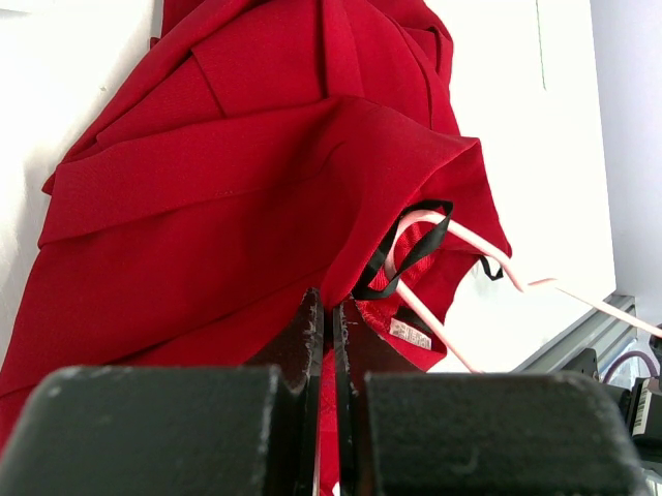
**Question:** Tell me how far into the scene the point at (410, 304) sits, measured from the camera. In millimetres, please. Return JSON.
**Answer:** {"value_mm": 278}

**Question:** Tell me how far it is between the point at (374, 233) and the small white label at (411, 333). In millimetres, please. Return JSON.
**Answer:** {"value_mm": 162}

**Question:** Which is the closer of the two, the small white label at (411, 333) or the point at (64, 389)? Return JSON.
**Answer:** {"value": "point at (64, 389)"}

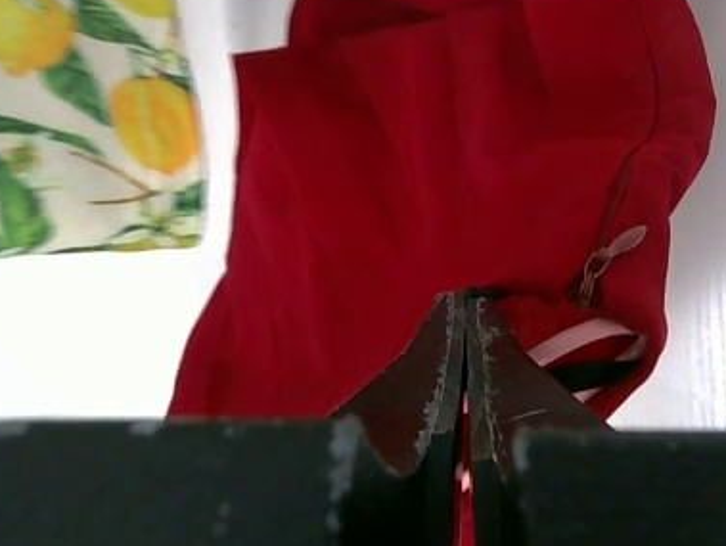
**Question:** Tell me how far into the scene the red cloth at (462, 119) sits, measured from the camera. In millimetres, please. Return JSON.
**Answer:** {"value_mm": 354}

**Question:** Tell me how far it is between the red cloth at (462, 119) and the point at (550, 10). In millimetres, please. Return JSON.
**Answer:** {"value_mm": 67}

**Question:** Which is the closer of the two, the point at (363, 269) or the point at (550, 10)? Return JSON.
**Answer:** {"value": "point at (550, 10)"}

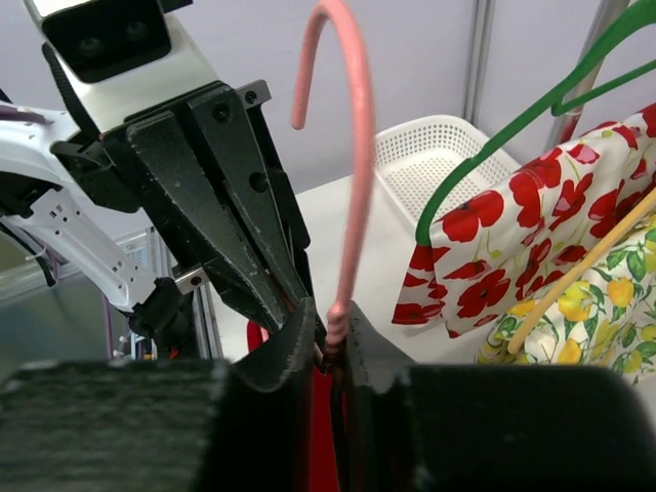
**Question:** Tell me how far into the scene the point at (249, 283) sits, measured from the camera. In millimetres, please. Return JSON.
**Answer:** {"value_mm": 177}

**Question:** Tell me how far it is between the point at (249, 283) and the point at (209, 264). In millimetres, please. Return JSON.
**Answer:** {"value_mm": 44}

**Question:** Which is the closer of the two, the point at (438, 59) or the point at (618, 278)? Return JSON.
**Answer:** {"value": "point at (618, 278)"}

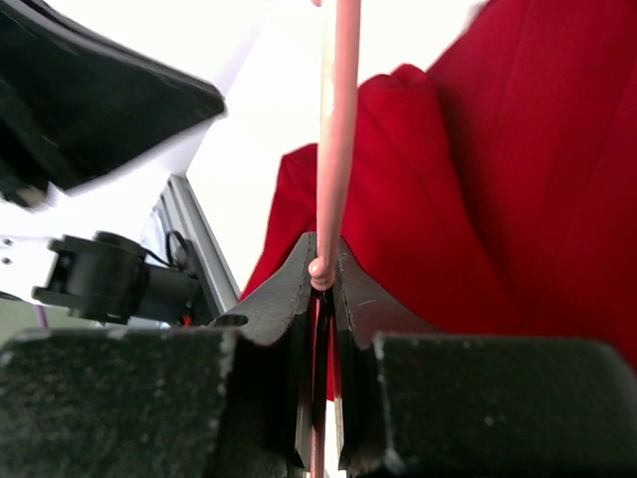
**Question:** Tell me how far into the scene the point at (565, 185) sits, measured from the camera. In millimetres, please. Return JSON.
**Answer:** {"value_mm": 176}

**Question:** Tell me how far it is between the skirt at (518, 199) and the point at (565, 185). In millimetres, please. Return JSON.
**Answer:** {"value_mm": 21}

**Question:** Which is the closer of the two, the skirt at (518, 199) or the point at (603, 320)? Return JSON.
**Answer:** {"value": "point at (603, 320)"}

